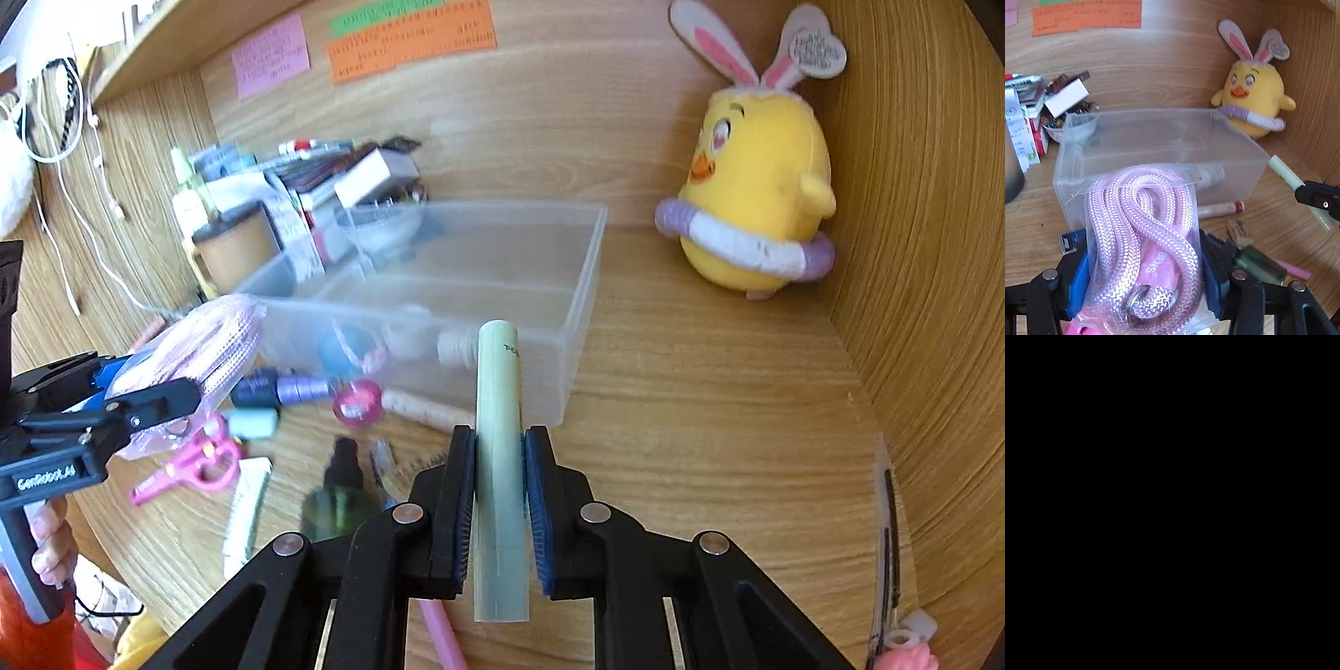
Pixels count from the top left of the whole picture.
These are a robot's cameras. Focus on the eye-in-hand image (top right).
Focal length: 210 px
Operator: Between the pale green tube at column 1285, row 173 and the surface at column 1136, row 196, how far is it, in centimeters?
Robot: 17 cm
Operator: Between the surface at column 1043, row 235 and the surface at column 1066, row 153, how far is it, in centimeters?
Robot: 10 cm
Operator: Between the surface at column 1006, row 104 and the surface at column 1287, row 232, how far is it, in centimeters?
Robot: 43 cm
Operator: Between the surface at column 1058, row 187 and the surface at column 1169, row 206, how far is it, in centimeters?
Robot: 11 cm
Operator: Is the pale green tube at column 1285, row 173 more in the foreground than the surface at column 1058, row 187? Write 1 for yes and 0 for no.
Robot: 0
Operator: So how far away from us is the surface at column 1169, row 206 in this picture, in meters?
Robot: 0.12 m
